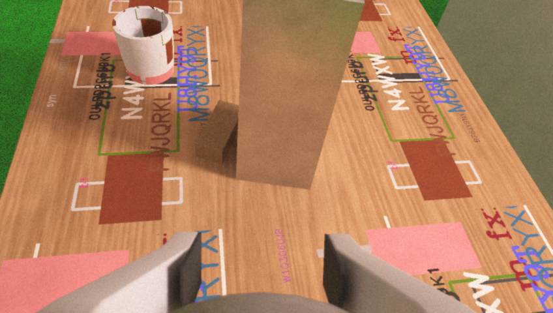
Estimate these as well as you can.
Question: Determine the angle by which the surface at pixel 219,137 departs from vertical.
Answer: 90 degrees

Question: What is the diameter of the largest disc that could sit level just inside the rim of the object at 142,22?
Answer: 5.5cm

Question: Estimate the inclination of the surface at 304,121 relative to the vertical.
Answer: 0 degrees

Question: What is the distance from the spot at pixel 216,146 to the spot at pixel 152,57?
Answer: 13.3cm

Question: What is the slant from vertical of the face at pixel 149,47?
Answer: 2 degrees

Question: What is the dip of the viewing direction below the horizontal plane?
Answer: 51 degrees

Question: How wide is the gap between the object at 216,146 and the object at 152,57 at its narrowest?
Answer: 8.1cm

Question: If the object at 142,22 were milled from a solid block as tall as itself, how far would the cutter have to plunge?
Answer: 6.3cm

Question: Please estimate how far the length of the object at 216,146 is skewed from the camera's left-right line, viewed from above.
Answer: 74 degrees

